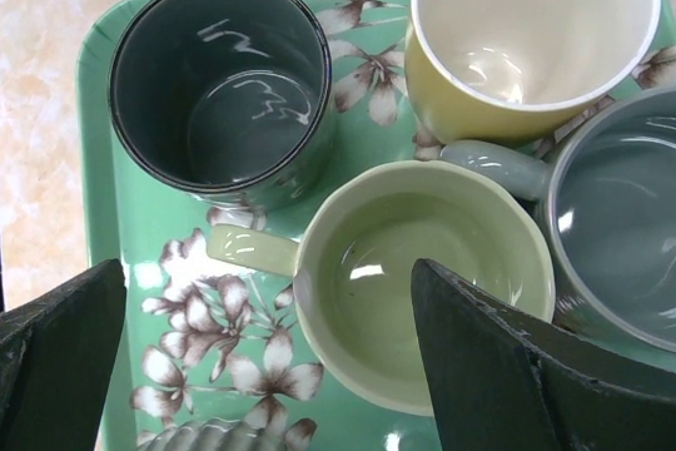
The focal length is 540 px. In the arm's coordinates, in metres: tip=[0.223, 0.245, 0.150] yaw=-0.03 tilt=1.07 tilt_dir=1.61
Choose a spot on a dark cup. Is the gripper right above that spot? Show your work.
Dark cup: at (220, 105)
Spot straight below the gripper: (284, 282)
Error right in the image ≈ -0.043 m
Error up in the image ≈ 0.096 m
Image right, in the arm's axes = (cos(yaw), sin(yaw)) = (cos(-0.03), sin(-0.03)) = (1.000, -0.030)
Image up, in the arm's axes = (-sin(yaw), cos(yaw)) = (0.030, 1.000)
Move = error right * image right + error up * image up = -0.043 * (1.000, -0.030) + 0.096 * (0.030, 1.000) = (-0.040, 0.097) m
Goal = tip + move = (0.223, 0.245) + (-0.040, 0.097) = (0.183, 0.342) m
Length of the move = sqrt((-0.040)^2 + 0.097^2) = 0.105 m
Lined up (within 0.02 m)? 0.105 >= 0.02, so no
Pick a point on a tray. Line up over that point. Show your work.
Tray: at (220, 362)
Spot straight below the gripper: (284, 282)
Error right in the image ≈ -0.043 m
Error up in the image ≈ -0.037 m
Image right, in the arm's axes = (cos(yaw), sin(yaw)) = (cos(-0.03), sin(-0.03)) = (1.000, -0.030)
Image up, in the arm's axes = (-sin(yaw), cos(yaw)) = (0.030, 1.000)
Move = error right * image right + error up * image up = -0.043 * (1.000, -0.030) + (-0.037) * (0.030, 1.000) = (-0.044, -0.036) m
Goal = tip + move = (0.223, 0.245) + (-0.044, -0.036) = (0.179, 0.209) m
Length of the move = sqrt((-0.044)^2 + (-0.036)^2) = 0.057 m
Lined up already (within 0.02 m)? 0.057 >= 0.02, so no
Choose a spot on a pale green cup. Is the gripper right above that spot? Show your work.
Pale green cup: at (416, 209)
Spot straight below the gripper: (284, 282)
Error right in the image ≈ 0.053 m
Error up in the image ≈ 0.034 m
Image right, in the arm's axes = (cos(yaw), sin(yaw)) = (cos(-0.03), sin(-0.03)) = (1.000, -0.030)
Image up, in the arm's axes = (-sin(yaw), cos(yaw)) = (0.030, 1.000)
Move = error right * image right + error up * image up = 0.053 * (1.000, -0.030) + 0.034 * (0.030, 1.000) = (0.054, 0.032) m
Goal = tip + move = (0.223, 0.245) + (0.054, 0.032) = (0.277, 0.277) m
Length of the move = sqrt(0.054^2 + 0.032^2) = 0.063 m
Lined up (within 0.02 m)? 0.063 >= 0.02, so no
